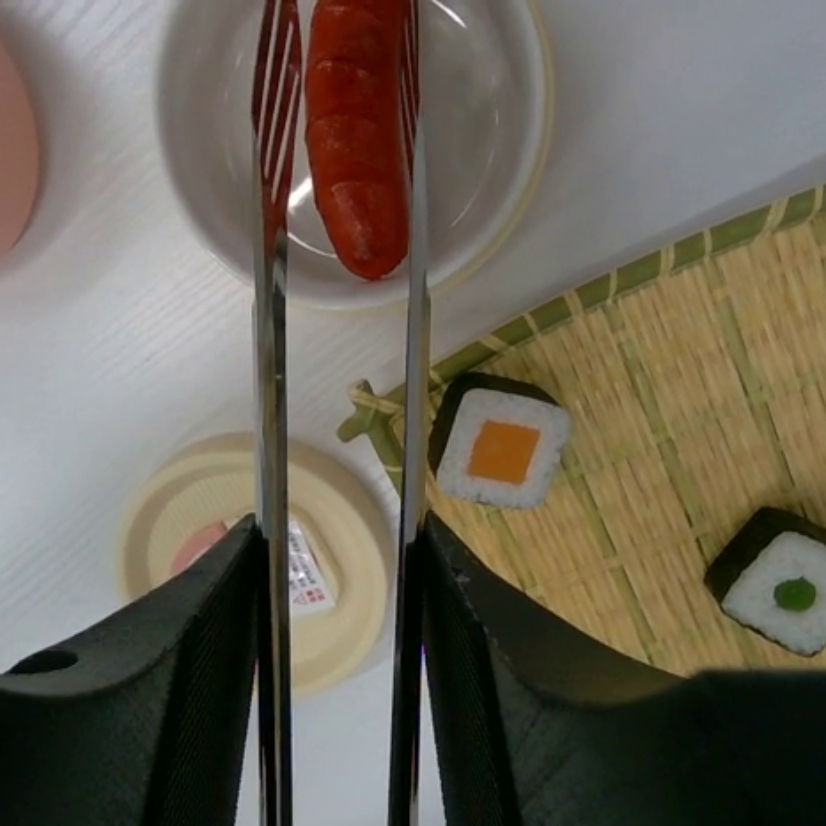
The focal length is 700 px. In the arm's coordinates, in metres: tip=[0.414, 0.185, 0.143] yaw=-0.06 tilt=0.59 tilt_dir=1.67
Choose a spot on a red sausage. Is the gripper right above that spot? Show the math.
Red sausage: pixel (353, 137)
Spot straight below the gripper: (371, 409)
Gap right in the image ≈ -0.005 m
Gap up in the image ≈ 0.086 m
Image right, in the arm's axes = (cos(yaw), sin(yaw)) = (cos(-0.06), sin(-0.06)) = (0.998, -0.060)
Image up, in the arm's axes = (-sin(yaw), cos(yaw)) = (0.060, 0.998)
Move = gap right * image right + gap up * image up = -0.005 * (0.998, -0.060) + 0.086 * (0.060, 0.998) = (0.000, 0.086) m
Goal = tip + move = (0.414, 0.185) + (0.000, 0.086) = (0.414, 0.271) m
Length of the move = sqrt(0.000^2 + 0.086^2) = 0.086 m
Lined up (within 0.02 m)? 0.086 >= 0.02, so no
